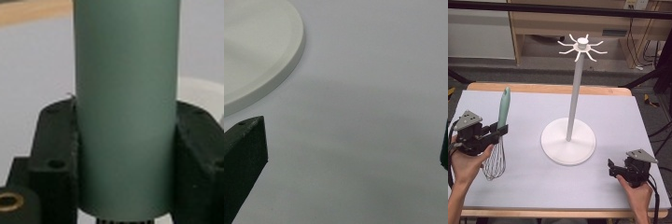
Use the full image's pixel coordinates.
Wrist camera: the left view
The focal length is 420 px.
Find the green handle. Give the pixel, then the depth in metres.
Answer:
[126, 55], 0.086 metres

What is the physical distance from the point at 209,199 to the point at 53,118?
4.0cm

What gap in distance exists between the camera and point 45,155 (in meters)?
0.080

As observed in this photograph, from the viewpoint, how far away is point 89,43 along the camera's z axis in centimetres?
8.7

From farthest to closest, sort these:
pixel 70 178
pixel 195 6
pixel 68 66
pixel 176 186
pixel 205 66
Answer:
pixel 195 6, pixel 205 66, pixel 68 66, pixel 176 186, pixel 70 178

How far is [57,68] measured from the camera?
1.426 ft

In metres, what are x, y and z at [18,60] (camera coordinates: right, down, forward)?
(-0.099, -0.053, 0.433)

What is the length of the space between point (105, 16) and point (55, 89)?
0.330 m

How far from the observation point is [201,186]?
0.268ft

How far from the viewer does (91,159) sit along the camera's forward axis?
0.308 ft

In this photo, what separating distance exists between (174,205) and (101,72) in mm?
36

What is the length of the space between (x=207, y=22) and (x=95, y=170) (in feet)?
1.679

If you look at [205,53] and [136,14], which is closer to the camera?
[136,14]

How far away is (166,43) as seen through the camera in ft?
0.290

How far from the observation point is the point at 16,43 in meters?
0.454

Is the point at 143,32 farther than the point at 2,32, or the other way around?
the point at 2,32

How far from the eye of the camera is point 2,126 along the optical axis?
1.181 feet

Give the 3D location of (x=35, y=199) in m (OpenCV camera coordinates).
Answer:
(-0.013, 0.015, 0.071)
